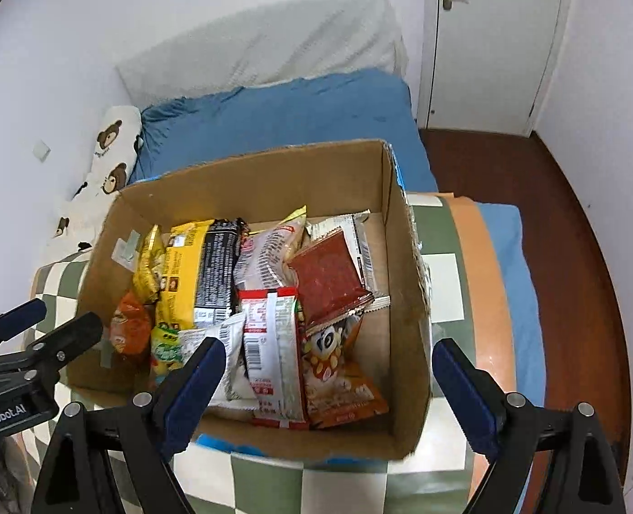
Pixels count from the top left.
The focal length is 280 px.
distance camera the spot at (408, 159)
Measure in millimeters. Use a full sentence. The spot at (408, 159) appears at a camera distance of 876 mm.
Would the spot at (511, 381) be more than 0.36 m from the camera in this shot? Nope
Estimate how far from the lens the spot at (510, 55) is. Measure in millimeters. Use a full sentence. From where the picture was taken, the spot at (510, 55) is about 1019 mm away.
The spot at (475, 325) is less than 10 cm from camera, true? Nope
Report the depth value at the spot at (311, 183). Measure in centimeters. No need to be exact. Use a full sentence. The distance from the camera to the spot at (311, 183) is 29 cm.
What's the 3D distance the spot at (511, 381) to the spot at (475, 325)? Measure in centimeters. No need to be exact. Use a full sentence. The direct distance between the spot at (511, 381) and the spot at (475, 325) works out to 7 cm.
